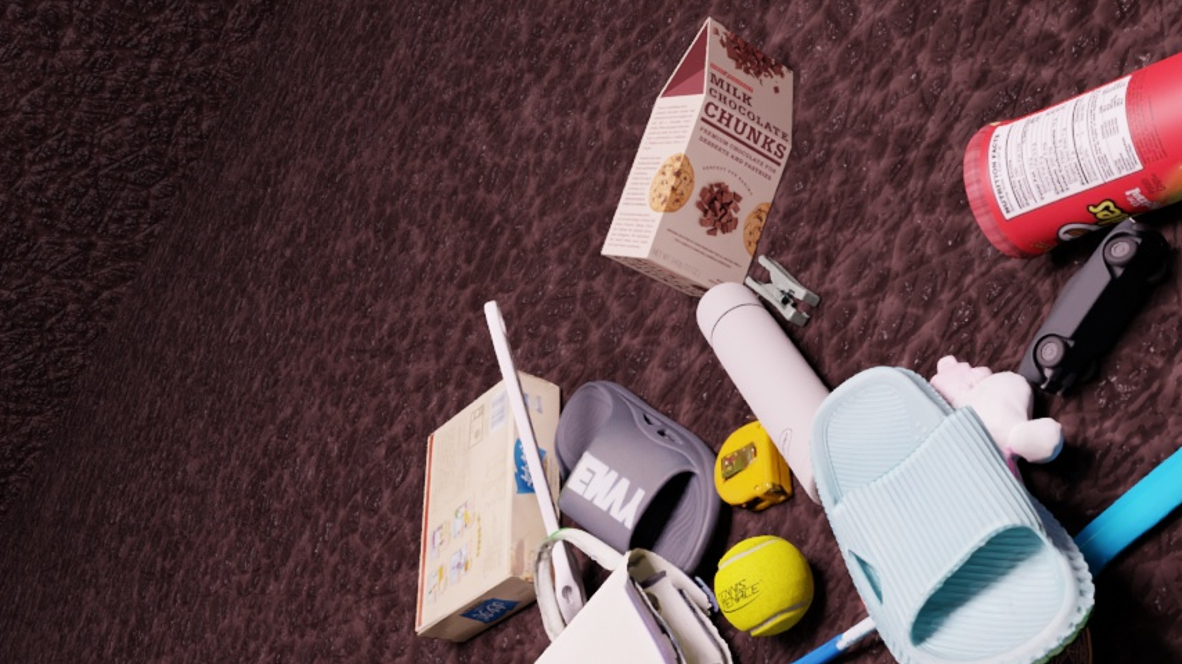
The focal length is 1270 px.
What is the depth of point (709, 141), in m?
1.00
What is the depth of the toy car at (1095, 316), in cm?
73.6
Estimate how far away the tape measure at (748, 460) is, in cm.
92.9
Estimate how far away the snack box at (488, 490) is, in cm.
116.3
